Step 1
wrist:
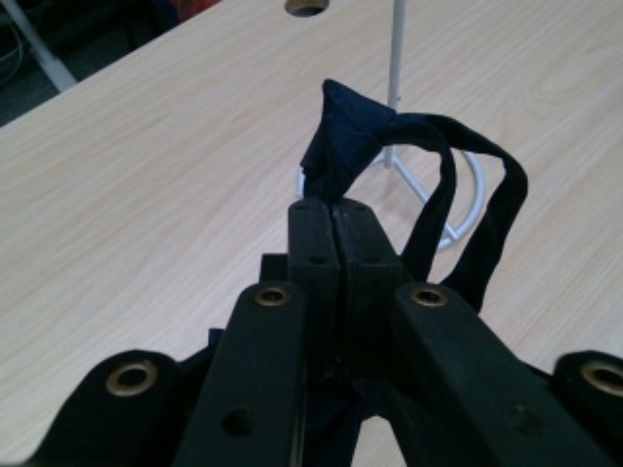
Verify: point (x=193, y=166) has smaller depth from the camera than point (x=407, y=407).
No

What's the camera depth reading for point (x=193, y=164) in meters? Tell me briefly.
The camera is 0.349 m from point (x=193, y=164).

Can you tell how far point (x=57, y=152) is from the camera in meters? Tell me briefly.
Roughly 0.371 m.

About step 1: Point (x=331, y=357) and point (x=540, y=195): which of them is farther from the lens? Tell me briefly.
Point (x=540, y=195) lies farther out.

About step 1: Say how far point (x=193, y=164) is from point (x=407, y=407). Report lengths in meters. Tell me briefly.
Around 0.311 m.

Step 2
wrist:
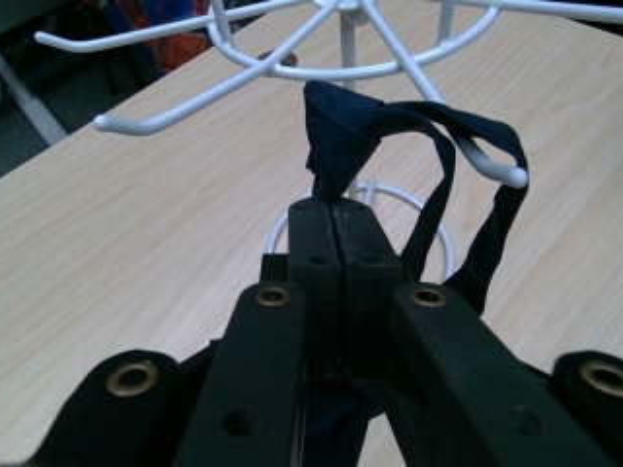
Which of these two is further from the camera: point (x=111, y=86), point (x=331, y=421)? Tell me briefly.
Point (x=111, y=86) is more distant.

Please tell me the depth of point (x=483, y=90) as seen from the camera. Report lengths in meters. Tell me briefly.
Estimated at 0.409 m.

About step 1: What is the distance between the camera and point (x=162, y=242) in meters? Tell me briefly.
That's 0.313 m.

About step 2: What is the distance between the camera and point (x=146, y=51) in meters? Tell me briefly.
Depth: 0.941 m.

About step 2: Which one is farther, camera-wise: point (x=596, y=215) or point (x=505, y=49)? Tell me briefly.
Point (x=505, y=49).

